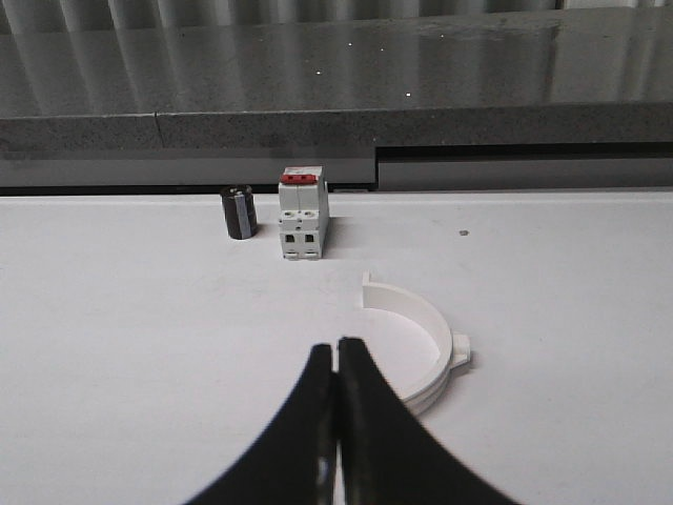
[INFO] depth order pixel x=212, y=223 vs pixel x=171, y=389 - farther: Pixel x=212, y=223
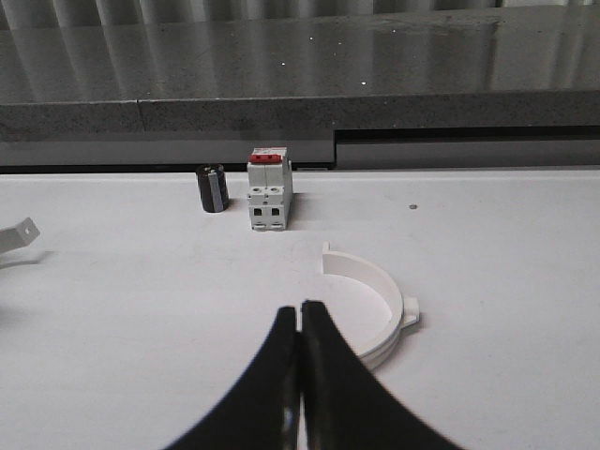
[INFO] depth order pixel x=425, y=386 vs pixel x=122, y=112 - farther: Pixel x=122, y=112
